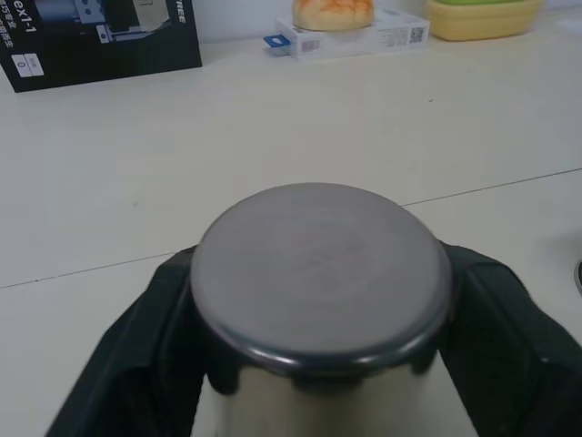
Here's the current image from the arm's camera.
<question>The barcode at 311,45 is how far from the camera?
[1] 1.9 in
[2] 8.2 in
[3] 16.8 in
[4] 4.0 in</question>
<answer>3</answer>
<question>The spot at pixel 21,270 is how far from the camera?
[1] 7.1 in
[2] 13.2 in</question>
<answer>1</answer>
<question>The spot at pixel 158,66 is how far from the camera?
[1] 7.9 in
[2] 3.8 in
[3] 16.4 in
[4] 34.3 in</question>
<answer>3</answer>
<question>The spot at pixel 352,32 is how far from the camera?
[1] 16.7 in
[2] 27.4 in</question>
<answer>1</answer>
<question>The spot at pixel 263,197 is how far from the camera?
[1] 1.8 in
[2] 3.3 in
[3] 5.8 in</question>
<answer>2</answer>
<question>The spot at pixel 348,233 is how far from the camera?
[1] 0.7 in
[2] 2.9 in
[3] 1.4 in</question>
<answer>2</answer>
